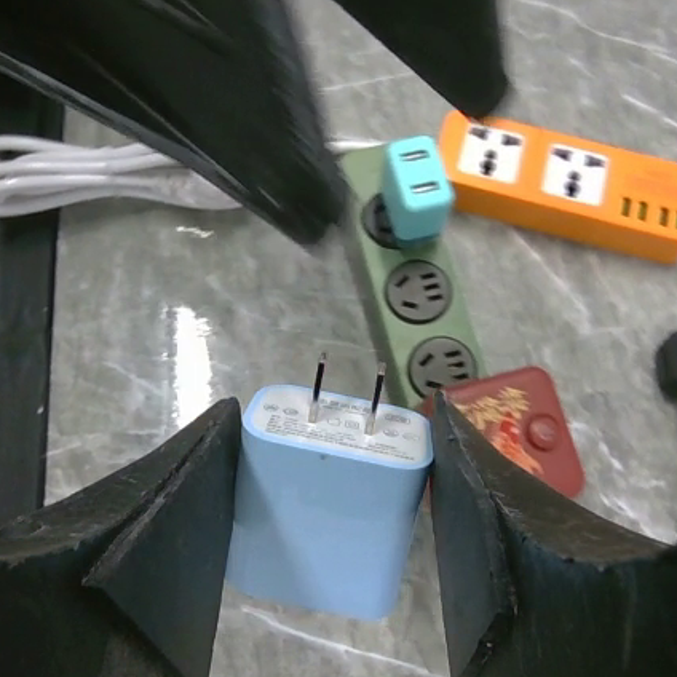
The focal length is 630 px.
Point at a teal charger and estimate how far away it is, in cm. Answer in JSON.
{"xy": [417, 189], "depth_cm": 30.5}
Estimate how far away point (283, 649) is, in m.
0.318
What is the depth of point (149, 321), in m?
0.365
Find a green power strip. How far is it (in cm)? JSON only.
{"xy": [420, 300], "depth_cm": 33.8}
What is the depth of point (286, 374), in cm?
35.7
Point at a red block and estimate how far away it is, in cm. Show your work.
Position in the image: (519, 436)
Opposite edges: (490, 377), (584, 479)
Apparent span = sqrt((584 - 490)^2 + (479 - 377)^2) = 139 px
Real span ≈ 5.6 cm
Depth = focal length * real span / apparent span = 630 * 5.6 / 139 = 25.4 cm
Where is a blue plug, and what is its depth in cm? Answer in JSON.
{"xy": [328, 516], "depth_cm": 13.2}
